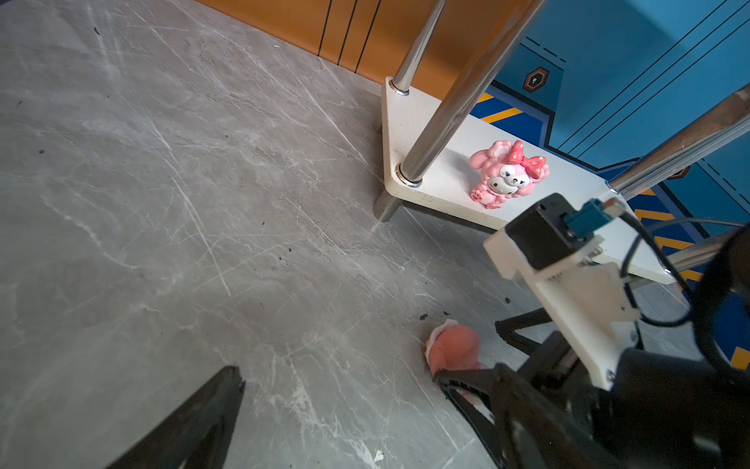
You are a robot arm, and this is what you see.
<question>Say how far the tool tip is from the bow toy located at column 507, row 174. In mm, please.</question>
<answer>232 millimetres</answer>
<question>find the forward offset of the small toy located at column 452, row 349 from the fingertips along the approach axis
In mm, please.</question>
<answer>95 millimetres</answer>
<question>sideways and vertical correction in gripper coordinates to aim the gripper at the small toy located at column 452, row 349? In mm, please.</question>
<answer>76 millimetres to the right / 97 millimetres down</answer>
